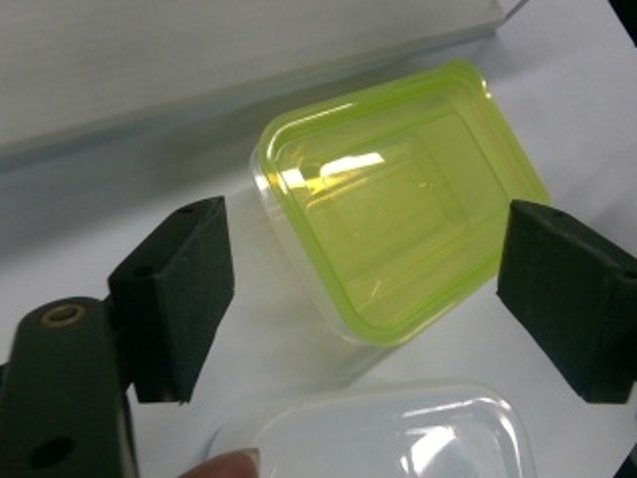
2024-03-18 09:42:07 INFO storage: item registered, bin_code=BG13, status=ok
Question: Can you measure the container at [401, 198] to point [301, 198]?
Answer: 66 mm.

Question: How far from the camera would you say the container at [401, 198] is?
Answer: 263 mm.

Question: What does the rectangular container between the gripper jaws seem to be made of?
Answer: It seems to be made of plastic.

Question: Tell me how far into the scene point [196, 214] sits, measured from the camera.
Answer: 97 mm.

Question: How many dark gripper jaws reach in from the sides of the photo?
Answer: Two

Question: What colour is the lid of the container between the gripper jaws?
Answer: The lid is a see-through yellowish green.

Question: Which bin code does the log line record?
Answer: The log line records the bin code BG13.

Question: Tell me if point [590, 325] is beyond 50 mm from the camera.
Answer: Yes.

